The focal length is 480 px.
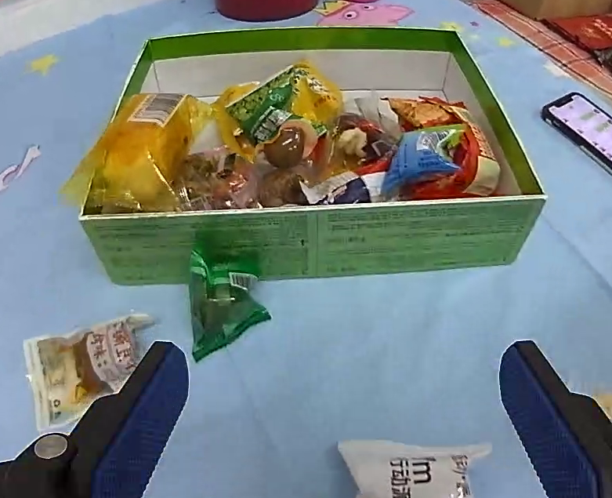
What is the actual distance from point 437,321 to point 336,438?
0.098 metres

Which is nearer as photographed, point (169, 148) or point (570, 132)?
point (169, 148)

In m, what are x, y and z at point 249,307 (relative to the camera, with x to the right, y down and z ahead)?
(-0.034, 0.035, 0.285)

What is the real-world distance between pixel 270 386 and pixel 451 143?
0.185 meters

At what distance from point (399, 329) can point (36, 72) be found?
1.668 feet

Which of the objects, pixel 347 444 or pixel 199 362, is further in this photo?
pixel 199 362

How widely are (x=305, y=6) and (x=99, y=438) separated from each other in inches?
22.87

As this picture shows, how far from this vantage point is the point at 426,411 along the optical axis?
26.0cm

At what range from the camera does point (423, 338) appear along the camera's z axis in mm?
288

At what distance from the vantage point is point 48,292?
0.311 metres

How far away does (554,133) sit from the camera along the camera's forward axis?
407 mm

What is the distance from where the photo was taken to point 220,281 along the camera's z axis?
27.3cm

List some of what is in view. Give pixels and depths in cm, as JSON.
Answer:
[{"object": "small green packet", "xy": [222, 304], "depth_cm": 26.6}, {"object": "green box", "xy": [317, 244], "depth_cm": 28.5}, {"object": "brown snack packet", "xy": [78, 365], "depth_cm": 25.9}]

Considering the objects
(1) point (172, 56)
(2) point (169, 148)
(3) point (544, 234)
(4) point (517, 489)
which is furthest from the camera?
(1) point (172, 56)

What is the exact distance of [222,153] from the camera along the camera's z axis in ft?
1.075

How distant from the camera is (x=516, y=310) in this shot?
0.297 m

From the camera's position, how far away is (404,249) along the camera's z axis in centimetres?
29.4

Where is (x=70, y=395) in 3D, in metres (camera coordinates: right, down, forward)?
(-0.145, 0.091, 0.262)
